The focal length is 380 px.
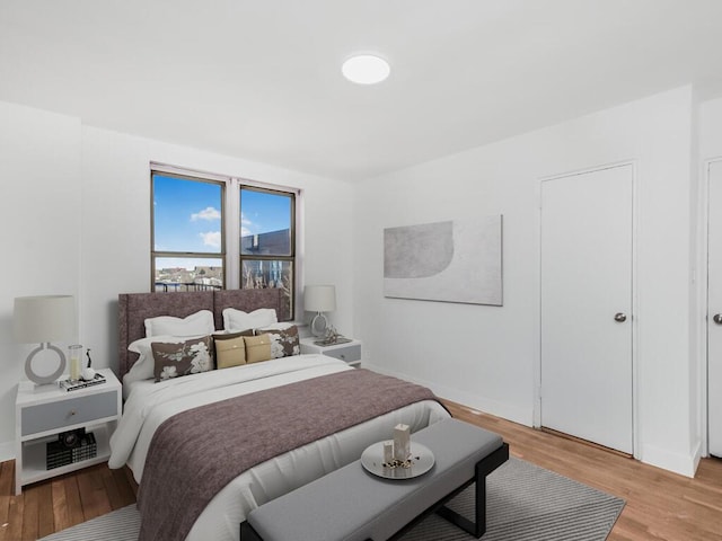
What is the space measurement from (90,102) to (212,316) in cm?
189

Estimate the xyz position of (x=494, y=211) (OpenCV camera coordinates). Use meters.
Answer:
(1.24, -0.55, 3.54)

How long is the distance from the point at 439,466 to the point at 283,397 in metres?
1.03

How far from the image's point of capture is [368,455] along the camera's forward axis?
1.85 m

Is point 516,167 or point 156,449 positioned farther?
point 516,167

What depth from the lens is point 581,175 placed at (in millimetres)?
2965

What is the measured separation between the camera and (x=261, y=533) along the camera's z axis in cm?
139

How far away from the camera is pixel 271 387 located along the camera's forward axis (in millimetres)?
2590

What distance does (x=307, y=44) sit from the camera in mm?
2008

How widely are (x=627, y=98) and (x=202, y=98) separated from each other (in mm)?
2938

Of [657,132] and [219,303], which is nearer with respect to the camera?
[657,132]

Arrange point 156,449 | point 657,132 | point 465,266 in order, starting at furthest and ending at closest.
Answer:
point 465,266, point 657,132, point 156,449

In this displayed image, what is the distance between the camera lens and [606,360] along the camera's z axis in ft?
9.35

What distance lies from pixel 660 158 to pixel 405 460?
258cm

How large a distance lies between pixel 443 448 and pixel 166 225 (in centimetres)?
310

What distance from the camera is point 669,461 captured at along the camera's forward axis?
8.27 feet

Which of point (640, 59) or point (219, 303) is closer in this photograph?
point (640, 59)

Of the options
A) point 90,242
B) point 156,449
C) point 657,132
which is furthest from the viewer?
point 90,242

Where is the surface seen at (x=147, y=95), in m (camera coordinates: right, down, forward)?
(-1.44, -1.18, 2.57)

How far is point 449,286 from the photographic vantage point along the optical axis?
152 inches

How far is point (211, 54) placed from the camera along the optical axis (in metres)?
2.10

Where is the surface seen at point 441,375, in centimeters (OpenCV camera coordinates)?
(85, 111, 400)

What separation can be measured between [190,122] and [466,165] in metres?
2.51
